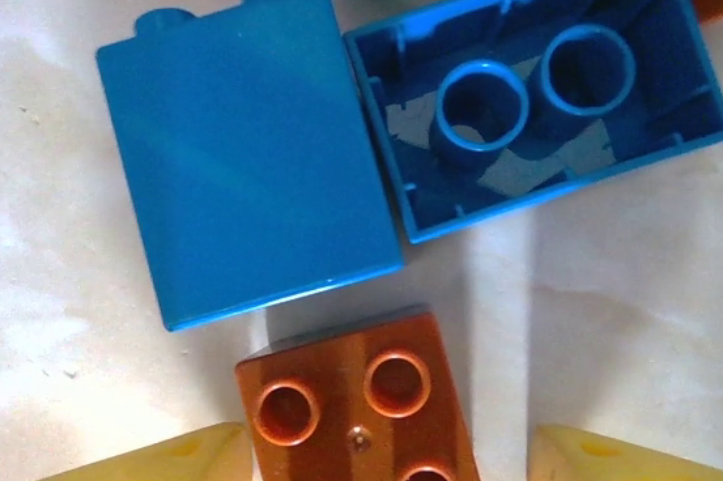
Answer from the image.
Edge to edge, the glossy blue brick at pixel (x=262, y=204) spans 31 millimeters.
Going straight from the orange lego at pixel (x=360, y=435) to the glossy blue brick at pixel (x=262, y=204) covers 36 millimeters.
